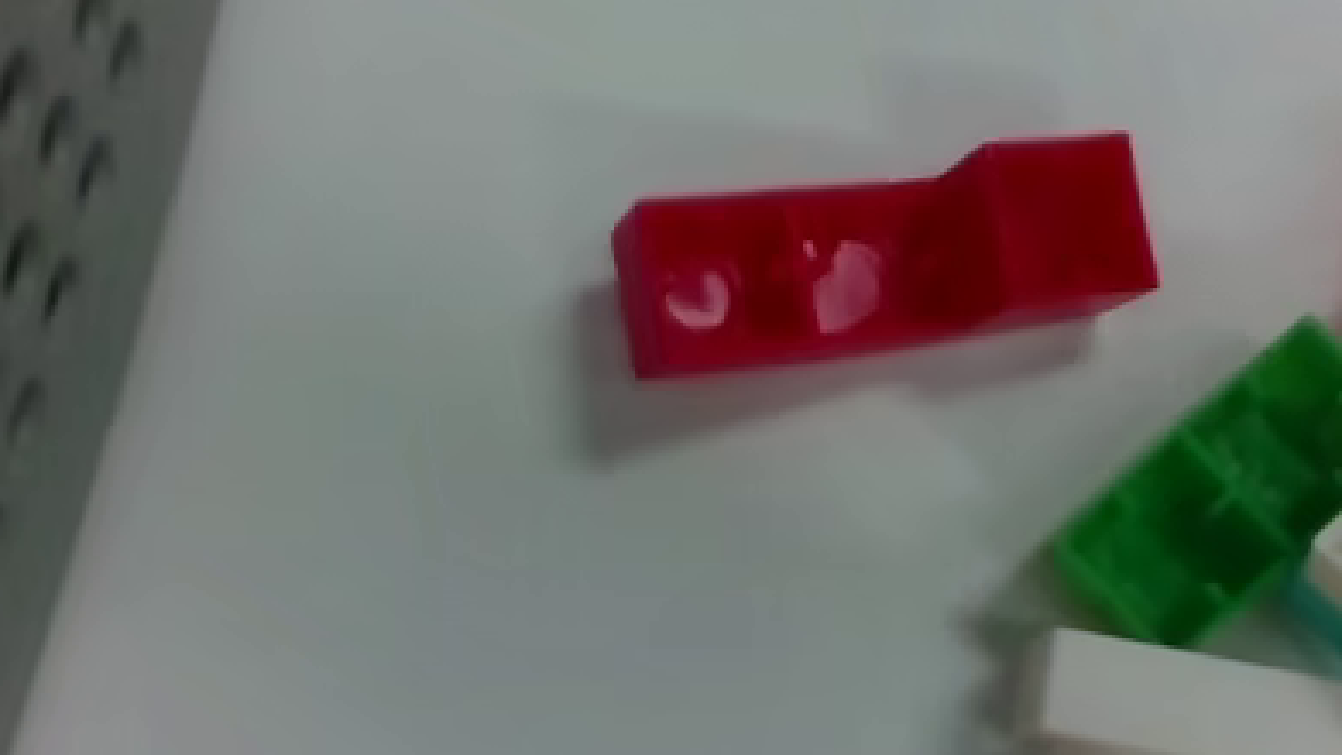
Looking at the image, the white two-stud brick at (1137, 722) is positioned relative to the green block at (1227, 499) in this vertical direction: down.
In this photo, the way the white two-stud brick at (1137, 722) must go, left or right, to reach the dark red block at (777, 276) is left.
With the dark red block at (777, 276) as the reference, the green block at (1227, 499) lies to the right in the picture.
